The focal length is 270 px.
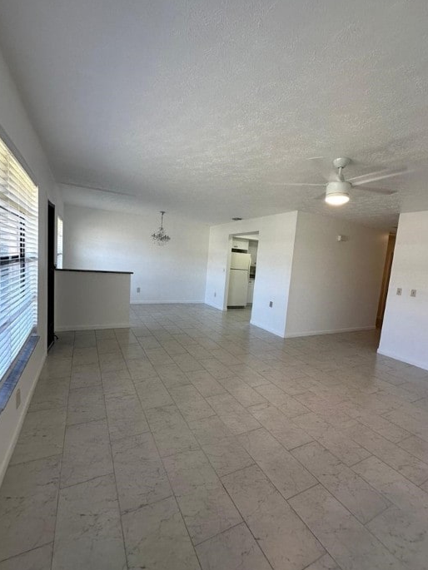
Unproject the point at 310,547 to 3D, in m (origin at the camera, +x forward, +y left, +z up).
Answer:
(1.31, -0.48, -1.31)

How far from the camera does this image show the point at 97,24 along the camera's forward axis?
1.20 metres

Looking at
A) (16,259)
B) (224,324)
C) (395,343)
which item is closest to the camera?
(16,259)

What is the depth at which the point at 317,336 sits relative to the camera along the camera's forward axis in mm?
5246

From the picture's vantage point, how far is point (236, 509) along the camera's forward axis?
58.7 inches

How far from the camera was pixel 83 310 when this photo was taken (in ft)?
15.4

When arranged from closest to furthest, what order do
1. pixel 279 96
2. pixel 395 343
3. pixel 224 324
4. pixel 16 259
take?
pixel 279 96 → pixel 16 259 → pixel 395 343 → pixel 224 324

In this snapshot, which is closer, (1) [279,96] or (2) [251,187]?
(1) [279,96]

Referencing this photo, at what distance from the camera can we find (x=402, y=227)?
13.8 ft

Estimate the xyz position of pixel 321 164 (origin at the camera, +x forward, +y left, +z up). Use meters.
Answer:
(2.47, -1.00, 1.11)

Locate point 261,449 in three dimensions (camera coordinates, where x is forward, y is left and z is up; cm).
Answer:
(198, -36, -123)

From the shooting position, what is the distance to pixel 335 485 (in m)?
1.69

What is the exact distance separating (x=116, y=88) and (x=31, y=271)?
5.94ft

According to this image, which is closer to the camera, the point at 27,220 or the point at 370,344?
the point at 27,220

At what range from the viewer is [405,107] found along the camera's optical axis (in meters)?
1.55

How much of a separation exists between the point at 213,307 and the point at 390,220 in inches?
179

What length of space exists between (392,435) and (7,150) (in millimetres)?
3542

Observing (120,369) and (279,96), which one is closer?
(279,96)

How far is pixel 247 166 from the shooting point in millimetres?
2749

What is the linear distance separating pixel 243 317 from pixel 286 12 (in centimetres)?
574

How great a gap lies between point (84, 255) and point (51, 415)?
4.87 meters

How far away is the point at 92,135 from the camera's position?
92.9 inches

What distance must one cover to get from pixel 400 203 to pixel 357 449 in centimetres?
320
